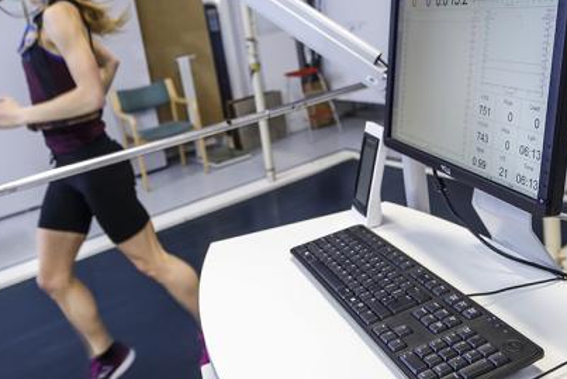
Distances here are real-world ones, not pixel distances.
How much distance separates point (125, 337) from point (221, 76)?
3.41 meters

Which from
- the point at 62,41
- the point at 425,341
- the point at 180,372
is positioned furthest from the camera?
the point at 180,372

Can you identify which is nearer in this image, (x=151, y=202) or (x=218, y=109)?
(x=151, y=202)

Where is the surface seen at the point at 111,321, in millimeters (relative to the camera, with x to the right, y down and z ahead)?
(-739, 562, 2525)

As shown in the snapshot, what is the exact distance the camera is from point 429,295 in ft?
2.76

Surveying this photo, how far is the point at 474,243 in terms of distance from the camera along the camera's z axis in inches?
41.2

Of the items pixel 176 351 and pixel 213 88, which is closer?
pixel 176 351

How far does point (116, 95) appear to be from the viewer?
456cm

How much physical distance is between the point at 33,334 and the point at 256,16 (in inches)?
133

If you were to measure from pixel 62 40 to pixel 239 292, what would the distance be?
3.71 ft

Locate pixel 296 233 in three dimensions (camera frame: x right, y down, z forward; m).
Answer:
(0.02, 0.09, 1.18)

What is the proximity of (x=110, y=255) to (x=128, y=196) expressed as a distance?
148 cm

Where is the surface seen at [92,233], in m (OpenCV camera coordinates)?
(-1.19, 0.27, 3.61)

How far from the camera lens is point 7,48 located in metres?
4.09

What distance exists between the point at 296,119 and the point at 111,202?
158 inches

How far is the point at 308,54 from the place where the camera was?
18.4ft

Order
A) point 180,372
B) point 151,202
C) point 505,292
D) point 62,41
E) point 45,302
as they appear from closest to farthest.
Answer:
point 505,292 → point 62,41 → point 180,372 → point 45,302 → point 151,202

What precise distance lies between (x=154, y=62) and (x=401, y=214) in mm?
4228

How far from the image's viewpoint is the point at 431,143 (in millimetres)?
954

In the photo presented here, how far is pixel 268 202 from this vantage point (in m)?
3.73

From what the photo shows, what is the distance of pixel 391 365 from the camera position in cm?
76

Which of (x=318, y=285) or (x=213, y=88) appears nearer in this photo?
(x=318, y=285)

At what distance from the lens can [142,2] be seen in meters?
4.82
